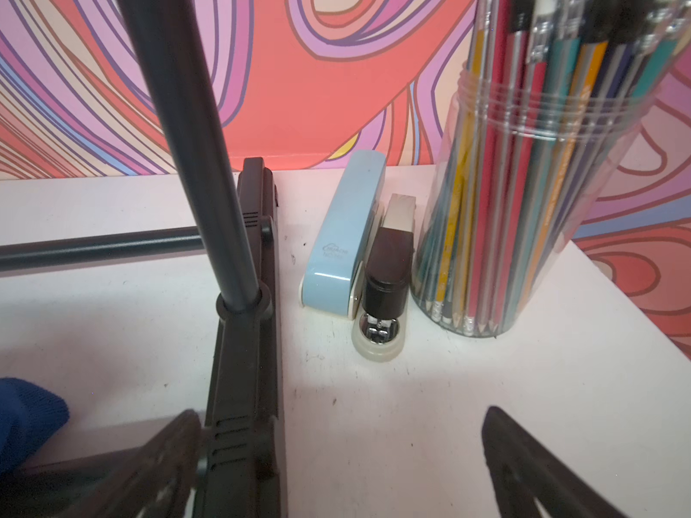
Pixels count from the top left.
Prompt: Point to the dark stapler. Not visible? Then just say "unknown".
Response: (386,268)

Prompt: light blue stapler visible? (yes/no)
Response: Yes

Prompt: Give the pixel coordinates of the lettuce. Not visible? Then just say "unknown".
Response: unknown

